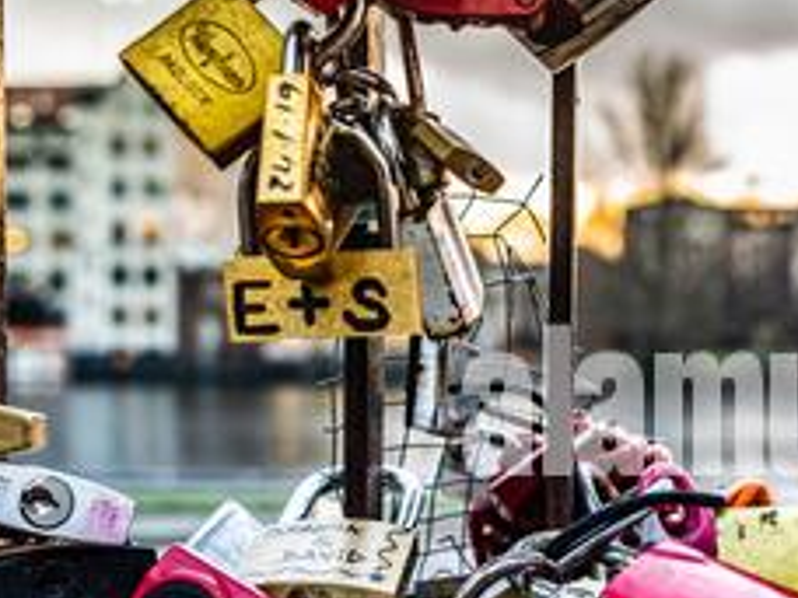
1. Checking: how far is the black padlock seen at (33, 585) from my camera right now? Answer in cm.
It's roughly 64.2 cm from the lens.
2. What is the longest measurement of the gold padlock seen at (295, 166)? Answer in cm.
around 6.4 cm
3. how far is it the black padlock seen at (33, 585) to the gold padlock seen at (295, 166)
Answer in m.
Close to 0.146 m.
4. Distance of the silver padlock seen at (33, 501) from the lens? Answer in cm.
That's 65.4 cm.
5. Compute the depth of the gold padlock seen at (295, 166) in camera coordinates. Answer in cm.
Somewhere near 58.5 cm.
